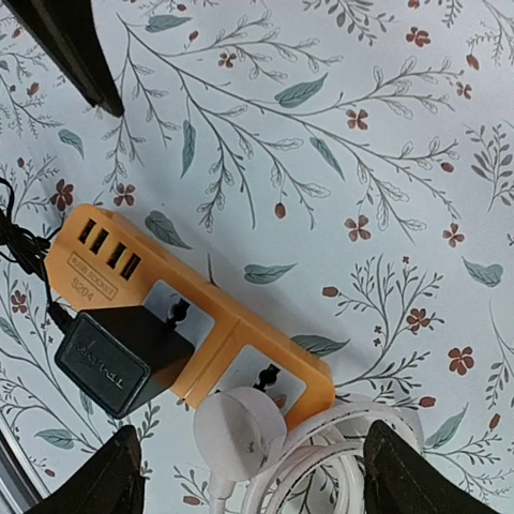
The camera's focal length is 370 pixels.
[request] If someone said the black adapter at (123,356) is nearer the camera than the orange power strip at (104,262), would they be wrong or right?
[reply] right
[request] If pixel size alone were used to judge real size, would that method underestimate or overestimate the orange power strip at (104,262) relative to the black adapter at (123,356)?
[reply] underestimate
